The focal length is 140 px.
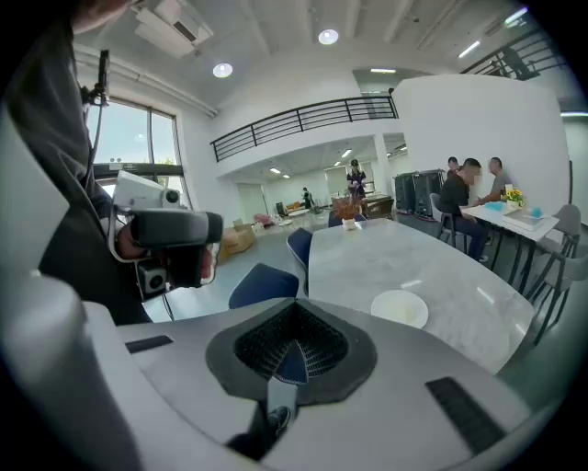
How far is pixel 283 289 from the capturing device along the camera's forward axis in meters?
0.595

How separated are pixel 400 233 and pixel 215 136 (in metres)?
5.533

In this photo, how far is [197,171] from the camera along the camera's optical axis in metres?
3.396

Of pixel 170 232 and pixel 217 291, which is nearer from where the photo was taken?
pixel 170 232

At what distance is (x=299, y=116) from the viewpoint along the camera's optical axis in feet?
11.384

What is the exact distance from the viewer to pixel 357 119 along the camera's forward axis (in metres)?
3.359

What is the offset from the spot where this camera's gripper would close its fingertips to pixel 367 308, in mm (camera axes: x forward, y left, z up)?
(233, -208, -161)

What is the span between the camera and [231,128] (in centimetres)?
366.3

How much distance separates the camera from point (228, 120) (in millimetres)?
3576

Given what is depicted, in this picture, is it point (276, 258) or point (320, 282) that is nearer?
point (320, 282)

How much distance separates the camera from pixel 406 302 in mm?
305

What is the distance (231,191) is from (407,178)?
5.682m

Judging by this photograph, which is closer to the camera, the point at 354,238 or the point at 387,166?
the point at 354,238

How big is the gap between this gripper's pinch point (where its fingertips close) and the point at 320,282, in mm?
437

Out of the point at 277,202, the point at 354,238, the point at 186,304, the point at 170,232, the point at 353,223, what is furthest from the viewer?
the point at 277,202

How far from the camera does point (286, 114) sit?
11.463 ft

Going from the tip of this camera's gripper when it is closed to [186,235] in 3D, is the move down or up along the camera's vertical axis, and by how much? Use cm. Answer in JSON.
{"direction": "up", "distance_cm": 5.1}

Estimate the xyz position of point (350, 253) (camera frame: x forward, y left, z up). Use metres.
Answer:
(0.662, -0.273, -0.104)

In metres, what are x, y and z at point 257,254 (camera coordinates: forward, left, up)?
(3.287, 0.916, -0.527)

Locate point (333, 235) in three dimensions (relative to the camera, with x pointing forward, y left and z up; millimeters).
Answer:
(948, -268, -23)

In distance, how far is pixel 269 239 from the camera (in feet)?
13.804

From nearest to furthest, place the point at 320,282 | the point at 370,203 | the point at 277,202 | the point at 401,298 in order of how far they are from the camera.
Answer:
the point at 401,298
the point at 320,282
the point at 370,203
the point at 277,202

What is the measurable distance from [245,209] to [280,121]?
143.11 inches

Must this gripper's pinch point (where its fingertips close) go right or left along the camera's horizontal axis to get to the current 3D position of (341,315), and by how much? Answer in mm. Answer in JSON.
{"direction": "right", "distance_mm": 36}

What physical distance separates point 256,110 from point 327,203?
486.9 centimetres

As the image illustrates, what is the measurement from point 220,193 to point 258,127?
2.519 m

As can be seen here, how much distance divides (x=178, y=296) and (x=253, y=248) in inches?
84.18
